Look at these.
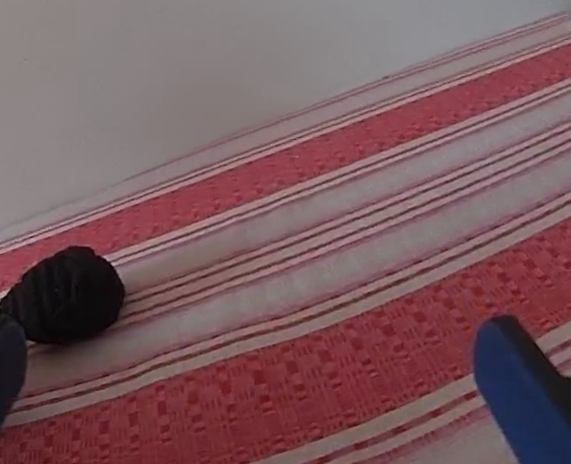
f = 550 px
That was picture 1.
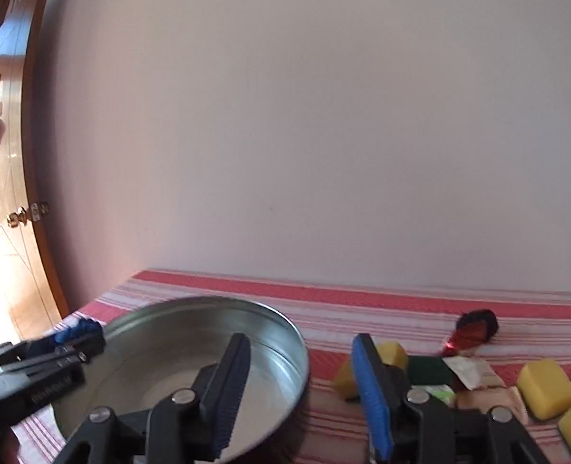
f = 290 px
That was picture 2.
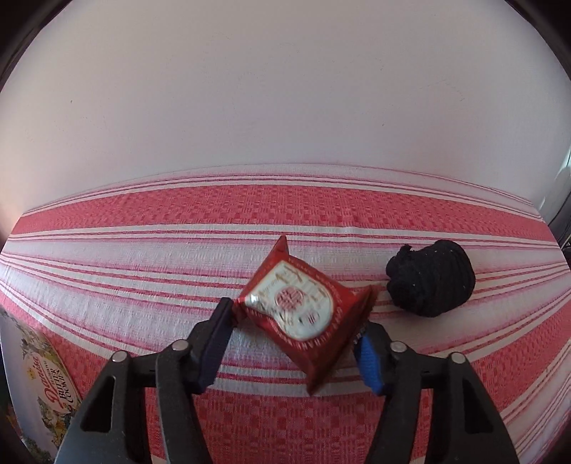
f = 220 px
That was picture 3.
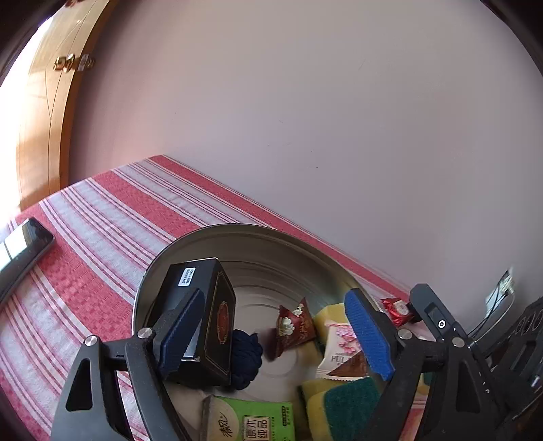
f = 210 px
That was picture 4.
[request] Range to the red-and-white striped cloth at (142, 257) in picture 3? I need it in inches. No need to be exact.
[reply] 6 in, roughly.
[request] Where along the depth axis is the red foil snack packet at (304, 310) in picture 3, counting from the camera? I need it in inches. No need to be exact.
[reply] 4 in or so.
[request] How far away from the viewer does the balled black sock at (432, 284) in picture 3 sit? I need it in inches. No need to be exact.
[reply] Depth: 4 in.
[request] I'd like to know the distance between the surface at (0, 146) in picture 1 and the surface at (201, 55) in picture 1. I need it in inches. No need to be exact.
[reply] That's roughly 7 in.
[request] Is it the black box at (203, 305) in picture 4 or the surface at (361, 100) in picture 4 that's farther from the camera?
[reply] Looks like the surface at (361, 100) in picture 4.
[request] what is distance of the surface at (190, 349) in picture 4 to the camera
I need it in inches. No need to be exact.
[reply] 4 in or so.
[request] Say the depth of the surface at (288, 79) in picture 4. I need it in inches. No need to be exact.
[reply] Estimated at 13 in.
